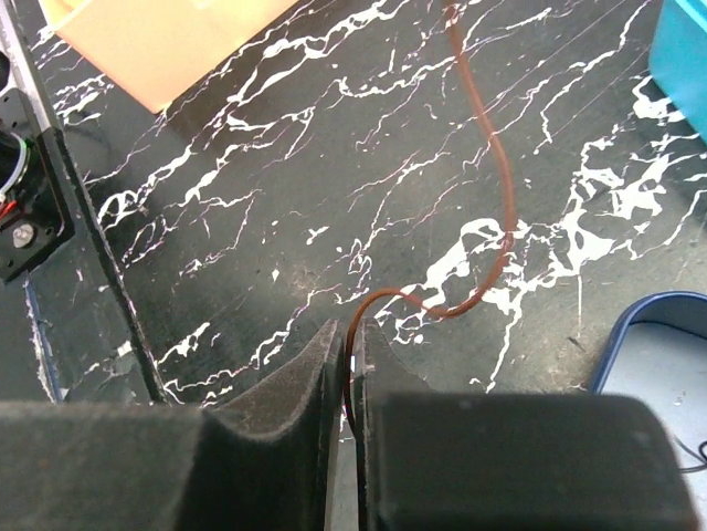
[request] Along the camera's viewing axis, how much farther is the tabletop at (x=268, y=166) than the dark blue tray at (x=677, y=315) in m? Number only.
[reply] 0.139
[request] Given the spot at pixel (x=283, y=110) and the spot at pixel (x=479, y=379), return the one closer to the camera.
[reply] spot at pixel (x=479, y=379)
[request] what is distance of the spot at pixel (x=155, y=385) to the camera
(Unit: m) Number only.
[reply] 0.299
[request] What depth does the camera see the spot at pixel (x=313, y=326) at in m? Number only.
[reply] 0.272
